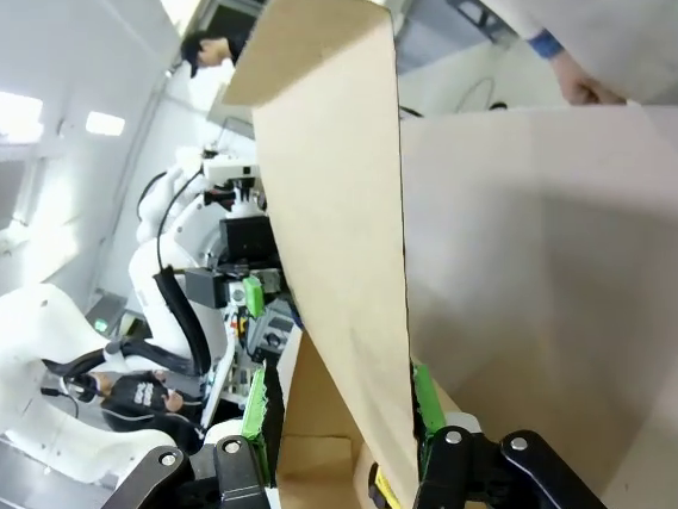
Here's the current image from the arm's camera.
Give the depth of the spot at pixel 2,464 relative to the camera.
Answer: 245.0 cm
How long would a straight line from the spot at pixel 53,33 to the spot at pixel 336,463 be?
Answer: 303.3 cm
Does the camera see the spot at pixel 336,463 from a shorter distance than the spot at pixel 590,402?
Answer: no
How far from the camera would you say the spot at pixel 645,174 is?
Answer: 21.9 cm
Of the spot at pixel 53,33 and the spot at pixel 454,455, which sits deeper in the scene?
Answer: the spot at pixel 53,33
